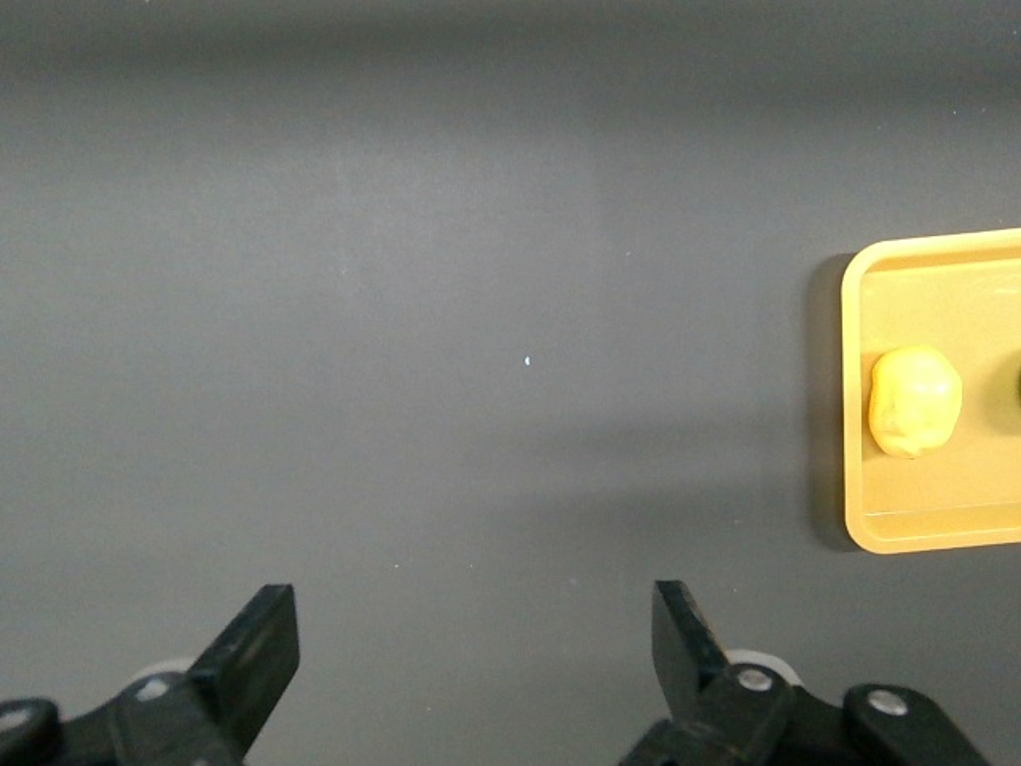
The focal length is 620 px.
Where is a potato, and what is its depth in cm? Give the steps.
Position in the image: (913, 401)
Edge pixels: (915, 347), (915, 457)
Size in the image = 457 - 347 = 110 px
True size ≈ 8.9 cm
Depth = focal length * true size / size in the image = 620 * 8.9 / 110 = 50.2 cm
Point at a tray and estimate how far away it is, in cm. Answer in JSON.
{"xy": [932, 519], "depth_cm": 53.8}
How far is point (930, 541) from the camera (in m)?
0.53
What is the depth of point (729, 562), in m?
0.55
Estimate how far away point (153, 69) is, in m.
0.50
